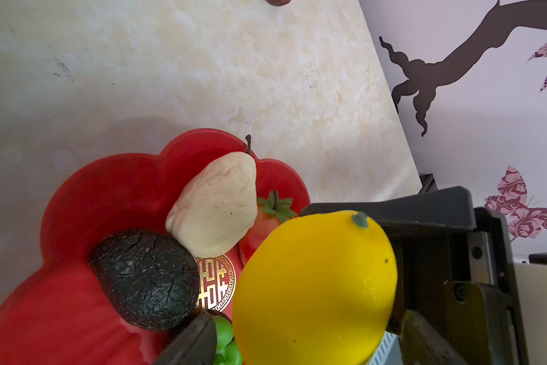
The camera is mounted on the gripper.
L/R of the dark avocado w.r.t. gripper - left
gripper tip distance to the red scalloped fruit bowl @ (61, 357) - 16.8 centimeters
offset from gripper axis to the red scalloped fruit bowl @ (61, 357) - left 15.0 centimeters, then down 6.9 centimeters
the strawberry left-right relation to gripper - left
